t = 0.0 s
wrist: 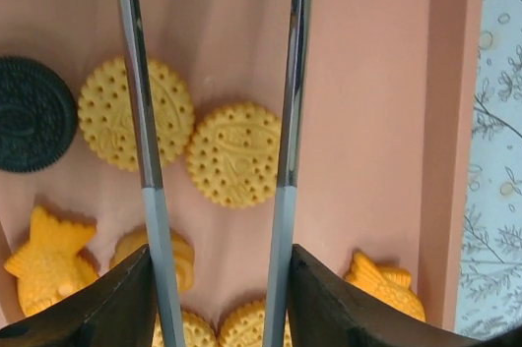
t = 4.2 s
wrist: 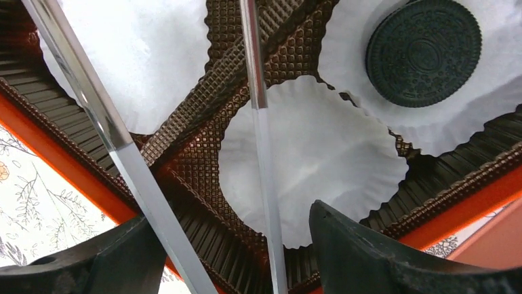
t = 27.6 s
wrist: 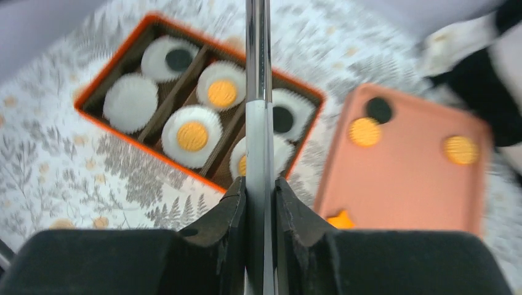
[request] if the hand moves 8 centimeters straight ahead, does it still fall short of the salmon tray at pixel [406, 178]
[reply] Yes.
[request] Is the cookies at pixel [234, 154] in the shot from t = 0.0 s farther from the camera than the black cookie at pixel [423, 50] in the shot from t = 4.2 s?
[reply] Yes.
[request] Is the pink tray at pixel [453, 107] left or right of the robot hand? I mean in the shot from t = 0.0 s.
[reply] Right.
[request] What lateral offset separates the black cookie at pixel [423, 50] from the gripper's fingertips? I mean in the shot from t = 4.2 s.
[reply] Right: 8.2 centimeters.
